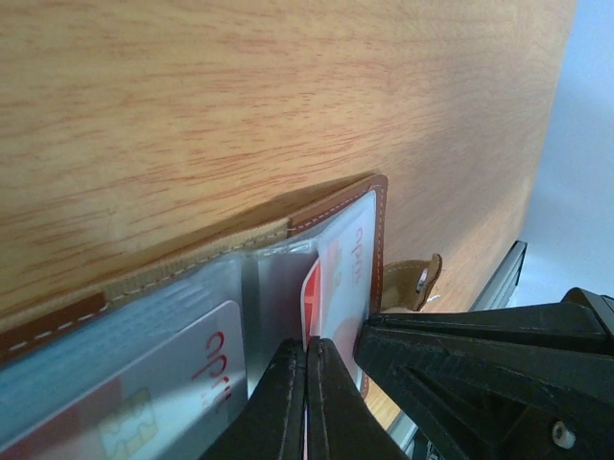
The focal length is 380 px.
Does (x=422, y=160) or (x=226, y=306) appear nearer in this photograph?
(x=226, y=306)

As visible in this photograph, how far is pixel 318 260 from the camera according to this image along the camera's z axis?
99mm

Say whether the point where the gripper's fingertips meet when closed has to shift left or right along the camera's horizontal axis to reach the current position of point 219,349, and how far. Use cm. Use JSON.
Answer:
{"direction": "left", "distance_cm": 1.8}

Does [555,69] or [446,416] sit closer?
[446,416]

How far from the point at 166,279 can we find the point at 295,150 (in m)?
0.04

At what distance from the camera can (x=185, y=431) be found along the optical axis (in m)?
0.07

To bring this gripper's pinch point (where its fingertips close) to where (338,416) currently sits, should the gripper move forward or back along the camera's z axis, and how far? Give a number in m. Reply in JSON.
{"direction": "back", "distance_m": 0.036}

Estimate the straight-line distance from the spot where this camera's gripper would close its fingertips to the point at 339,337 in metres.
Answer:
0.03

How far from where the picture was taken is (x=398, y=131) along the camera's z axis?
13.9 centimetres

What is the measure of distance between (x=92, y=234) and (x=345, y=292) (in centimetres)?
7.8

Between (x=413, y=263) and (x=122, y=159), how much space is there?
11.6 centimetres

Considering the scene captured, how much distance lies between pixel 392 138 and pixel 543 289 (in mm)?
575

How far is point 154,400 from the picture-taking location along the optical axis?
64 mm

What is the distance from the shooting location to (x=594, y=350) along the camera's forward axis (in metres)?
0.12

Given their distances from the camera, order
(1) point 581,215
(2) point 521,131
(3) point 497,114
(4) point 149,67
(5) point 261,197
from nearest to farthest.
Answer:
1. (4) point 149,67
2. (5) point 261,197
3. (3) point 497,114
4. (2) point 521,131
5. (1) point 581,215

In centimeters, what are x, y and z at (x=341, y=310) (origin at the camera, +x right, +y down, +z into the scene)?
(1.2, 2.6, 11.8)

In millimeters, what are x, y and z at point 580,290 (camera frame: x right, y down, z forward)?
(110, 25, 148)

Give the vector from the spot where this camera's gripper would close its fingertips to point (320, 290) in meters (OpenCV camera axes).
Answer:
(0.004, -0.016, 0.008)

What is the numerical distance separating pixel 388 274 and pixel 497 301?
0.38 m

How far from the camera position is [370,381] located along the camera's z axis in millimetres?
182

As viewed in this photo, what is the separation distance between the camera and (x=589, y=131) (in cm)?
46.9

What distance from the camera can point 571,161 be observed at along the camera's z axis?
49.2 centimetres

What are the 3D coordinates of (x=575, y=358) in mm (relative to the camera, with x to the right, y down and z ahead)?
(81, 39, 111)

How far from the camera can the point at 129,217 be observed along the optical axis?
0.212 feet

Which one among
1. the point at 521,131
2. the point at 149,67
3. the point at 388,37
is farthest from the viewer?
the point at 521,131

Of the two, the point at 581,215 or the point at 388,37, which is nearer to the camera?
the point at 388,37

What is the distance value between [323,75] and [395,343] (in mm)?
87
